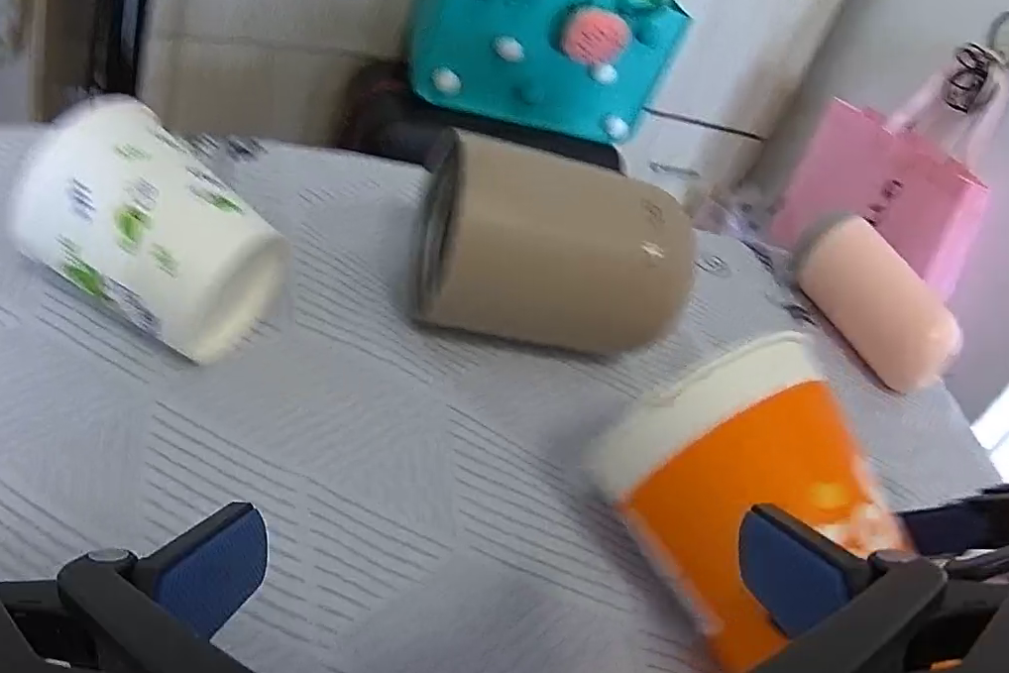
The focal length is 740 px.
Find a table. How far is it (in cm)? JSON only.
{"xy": [338, 440], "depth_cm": 24.4}
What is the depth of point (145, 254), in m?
0.213
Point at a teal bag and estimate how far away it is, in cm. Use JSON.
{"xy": [546, 34], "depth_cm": 78.1}
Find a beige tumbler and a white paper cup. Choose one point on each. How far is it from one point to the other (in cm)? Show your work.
Beige tumbler: at (546, 257), depth: about 26.7 cm
White paper cup: at (150, 242), depth: about 21.3 cm
Difference in the image plane: about 12.7 cm
Depth difference = 26.7 - 21.3 = 5.4 cm
Distance = sqrt(difference in the image plane^2 + depth difference^2) = sqrt(12.7^2 + 5.4^2) = 13.8 cm
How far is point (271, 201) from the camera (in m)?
0.316
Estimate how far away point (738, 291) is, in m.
0.420
